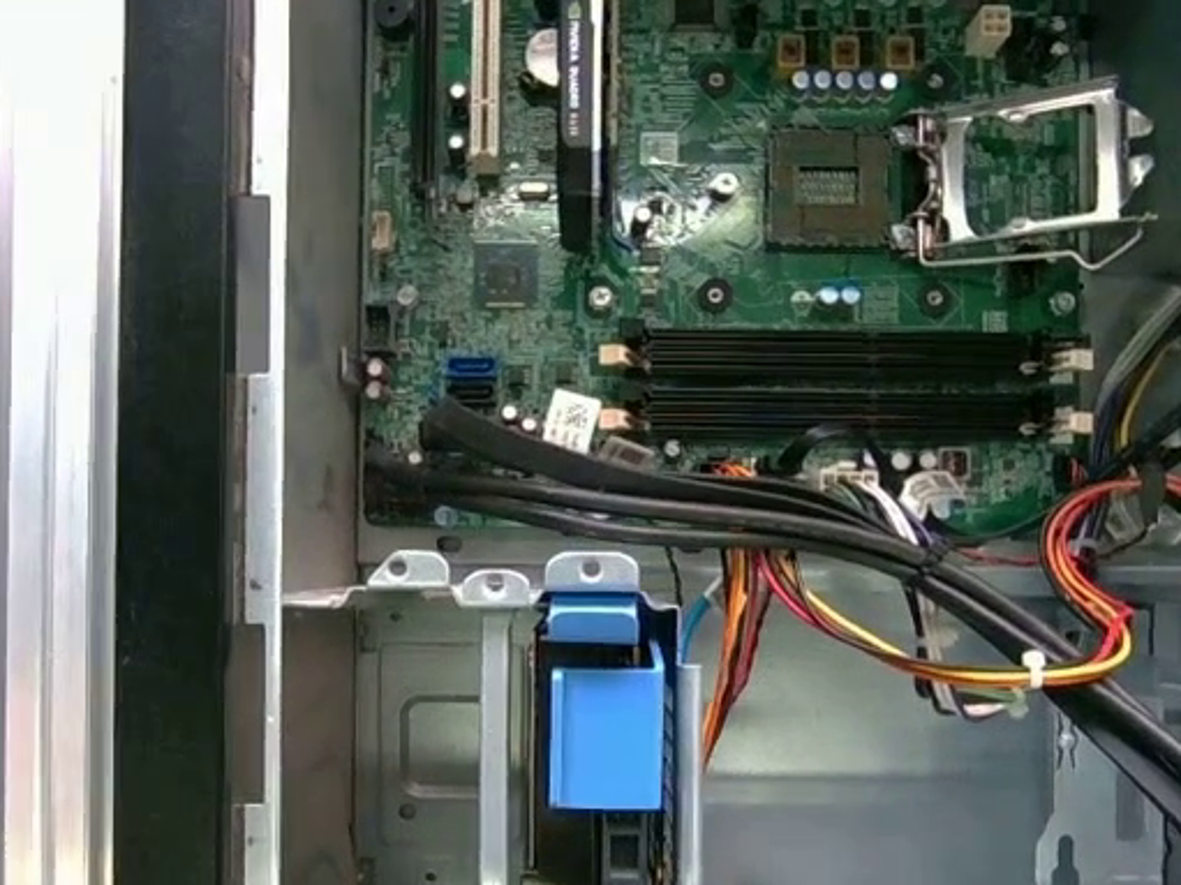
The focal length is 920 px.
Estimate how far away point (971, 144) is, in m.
0.310
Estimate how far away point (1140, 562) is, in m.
0.293
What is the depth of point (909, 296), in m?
0.311
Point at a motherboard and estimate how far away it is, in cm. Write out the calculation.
Pixel: (650, 243)
Endpoints: (364, 240), (1080, 267)
Size in pixels = sqrt((1080 - 364)^2 + (267 - 240)^2) = 717 px
Actual size ≈ 24.6 cm
Depth = focal length * actual size / size in pixels = 920 * 24.6 / 717 = 31.6 cm
